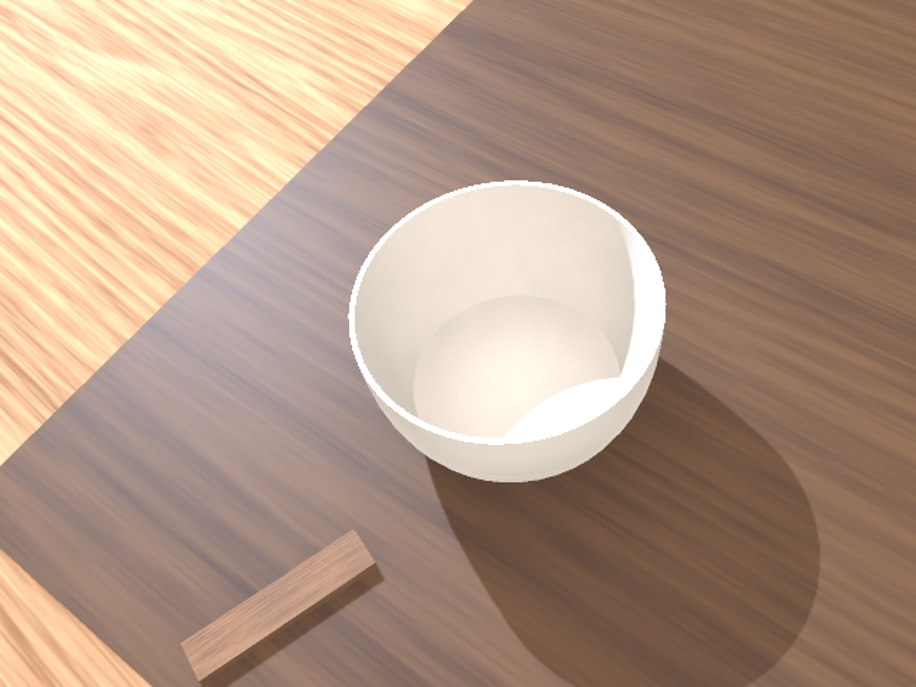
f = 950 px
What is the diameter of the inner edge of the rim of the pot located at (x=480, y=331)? 10.0 cm
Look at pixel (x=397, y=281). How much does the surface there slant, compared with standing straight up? 7°
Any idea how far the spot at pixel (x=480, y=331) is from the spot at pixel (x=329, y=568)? 10.6 cm
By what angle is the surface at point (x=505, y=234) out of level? 80°
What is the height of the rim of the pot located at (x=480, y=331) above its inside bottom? 5.2 cm
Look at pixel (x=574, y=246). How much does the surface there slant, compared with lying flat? 80°
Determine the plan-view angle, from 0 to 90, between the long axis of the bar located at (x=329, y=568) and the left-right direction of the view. 34°
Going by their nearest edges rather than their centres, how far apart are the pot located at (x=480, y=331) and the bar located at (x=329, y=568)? 3.6 cm
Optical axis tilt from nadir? 33°
